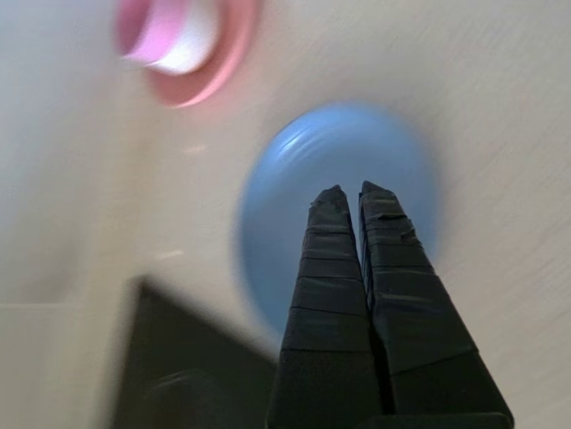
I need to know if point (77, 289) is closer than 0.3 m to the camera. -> Nope
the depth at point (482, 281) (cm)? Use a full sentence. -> Point (482, 281) lies at roughly 28.1 cm from the camera.
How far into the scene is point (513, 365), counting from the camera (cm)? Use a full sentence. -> The distance from the camera to point (513, 365) is 26.3 cm.
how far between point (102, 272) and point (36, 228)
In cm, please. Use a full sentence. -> From point (102, 272) to point (36, 228) it is 9.7 cm.
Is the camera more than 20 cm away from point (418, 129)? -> Yep
